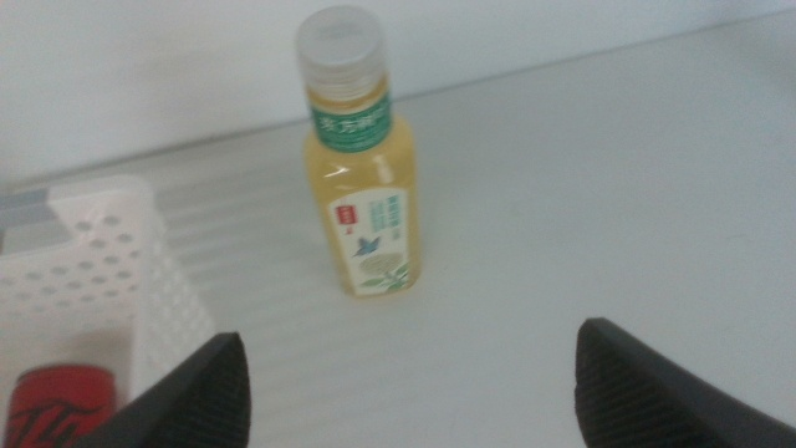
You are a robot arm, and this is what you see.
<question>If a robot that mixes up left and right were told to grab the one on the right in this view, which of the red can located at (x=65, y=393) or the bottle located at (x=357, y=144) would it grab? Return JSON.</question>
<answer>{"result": "the red can"}</answer>
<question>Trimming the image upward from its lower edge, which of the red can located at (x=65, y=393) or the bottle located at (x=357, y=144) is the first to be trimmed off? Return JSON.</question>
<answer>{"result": "the red can"}</answer>
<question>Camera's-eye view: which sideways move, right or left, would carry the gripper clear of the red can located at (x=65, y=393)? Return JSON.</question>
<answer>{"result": "right"}</answer>
